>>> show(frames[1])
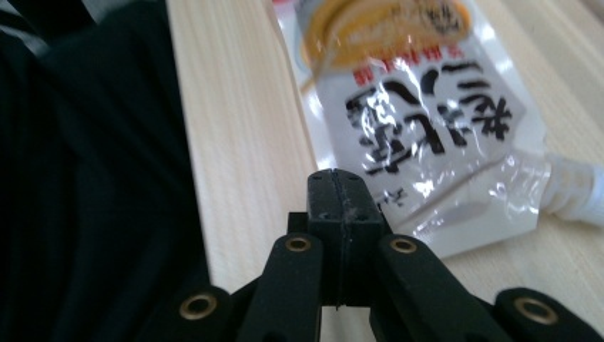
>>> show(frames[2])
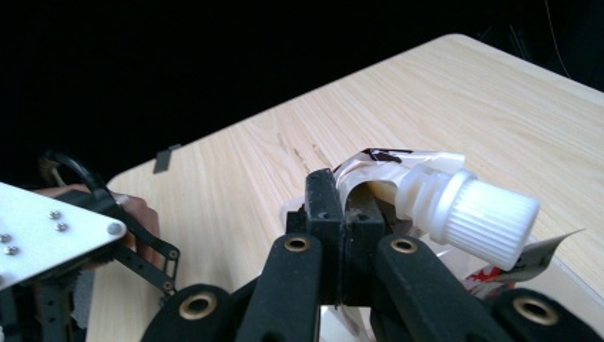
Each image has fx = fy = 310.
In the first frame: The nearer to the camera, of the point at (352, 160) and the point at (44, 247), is the point at (352, 160).
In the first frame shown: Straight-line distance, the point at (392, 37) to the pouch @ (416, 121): 3.9 centimetres.
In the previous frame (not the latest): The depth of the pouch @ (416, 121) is 11.1 centimetres.
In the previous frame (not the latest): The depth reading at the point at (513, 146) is 10.8 centimetres.
